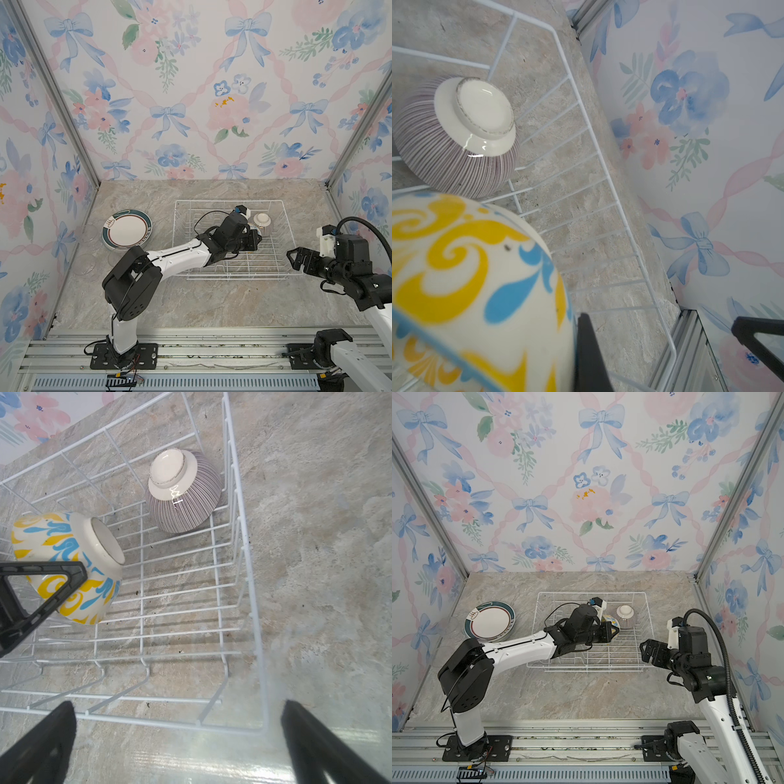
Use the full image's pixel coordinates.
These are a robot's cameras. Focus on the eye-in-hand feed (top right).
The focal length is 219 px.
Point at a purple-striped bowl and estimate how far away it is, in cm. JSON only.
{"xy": [455, 142], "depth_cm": 17.0}
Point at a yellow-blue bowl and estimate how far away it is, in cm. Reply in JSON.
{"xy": [448, 271], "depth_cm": 5.2}
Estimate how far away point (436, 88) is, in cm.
17.4
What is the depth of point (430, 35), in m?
0.26
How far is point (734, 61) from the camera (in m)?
0.39
